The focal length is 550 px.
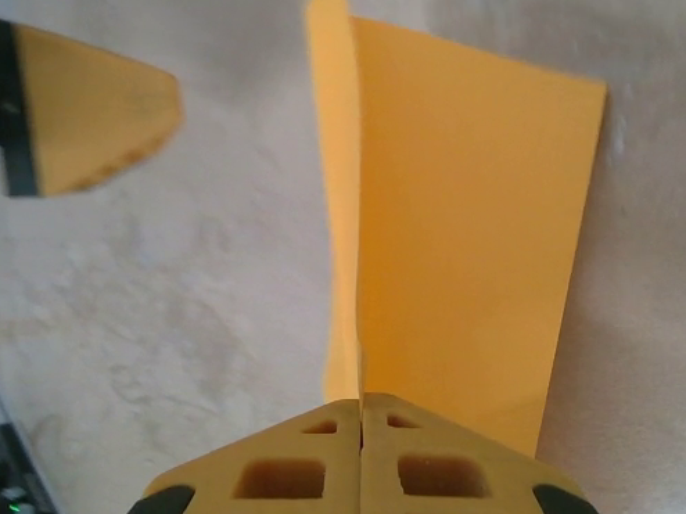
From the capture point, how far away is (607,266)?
13.8 cm

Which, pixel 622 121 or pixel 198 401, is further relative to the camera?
pixel 198 401

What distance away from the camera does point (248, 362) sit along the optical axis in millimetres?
247

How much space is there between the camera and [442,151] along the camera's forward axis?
0.460 ft

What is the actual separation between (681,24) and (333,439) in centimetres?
12.5

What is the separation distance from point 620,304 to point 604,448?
0.04 m

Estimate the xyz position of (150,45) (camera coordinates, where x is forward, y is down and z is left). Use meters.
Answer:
(0.310, -0.122, 0.111)

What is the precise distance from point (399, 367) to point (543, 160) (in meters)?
0.07

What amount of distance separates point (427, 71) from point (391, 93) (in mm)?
11

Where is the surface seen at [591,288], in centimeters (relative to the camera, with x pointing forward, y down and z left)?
(14.1, 0.8, -6.5)

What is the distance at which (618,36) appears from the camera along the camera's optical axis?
0.13 meters

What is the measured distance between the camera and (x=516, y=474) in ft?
0.22

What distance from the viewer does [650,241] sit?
13.1 centimetres

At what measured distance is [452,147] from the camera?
0.14 meters

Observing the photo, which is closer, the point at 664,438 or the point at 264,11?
the point at 664,438

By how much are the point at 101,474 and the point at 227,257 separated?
0.20 m

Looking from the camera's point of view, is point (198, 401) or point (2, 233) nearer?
point (198, 401)

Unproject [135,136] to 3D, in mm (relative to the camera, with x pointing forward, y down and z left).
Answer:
(181, -40, 69)

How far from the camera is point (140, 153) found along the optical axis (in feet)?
0.61

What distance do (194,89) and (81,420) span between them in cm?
24.6

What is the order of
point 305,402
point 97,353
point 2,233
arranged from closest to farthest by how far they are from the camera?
point 305,402 → point 97,353 → point 2,233

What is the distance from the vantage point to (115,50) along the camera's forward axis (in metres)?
0.34

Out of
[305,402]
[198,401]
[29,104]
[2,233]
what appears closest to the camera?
[29,104]
